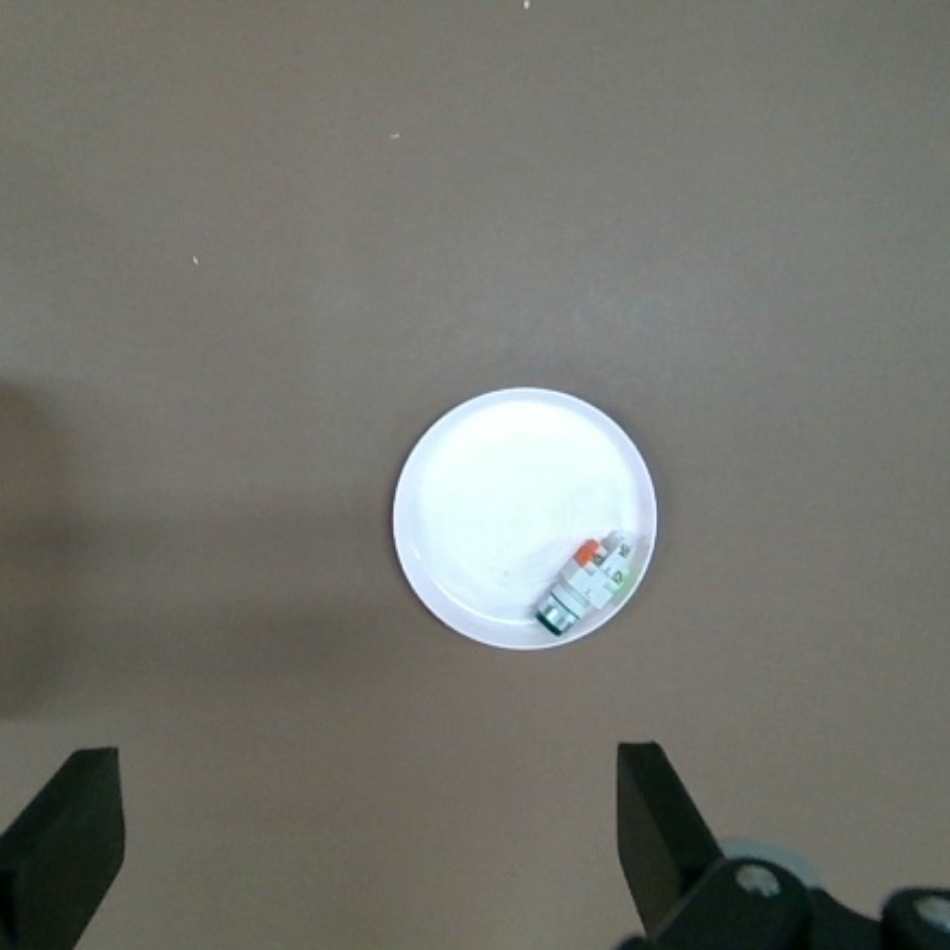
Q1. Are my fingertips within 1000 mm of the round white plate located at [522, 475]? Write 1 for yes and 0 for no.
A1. 1

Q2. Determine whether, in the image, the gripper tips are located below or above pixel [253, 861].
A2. above

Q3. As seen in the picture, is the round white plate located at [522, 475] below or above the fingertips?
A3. above

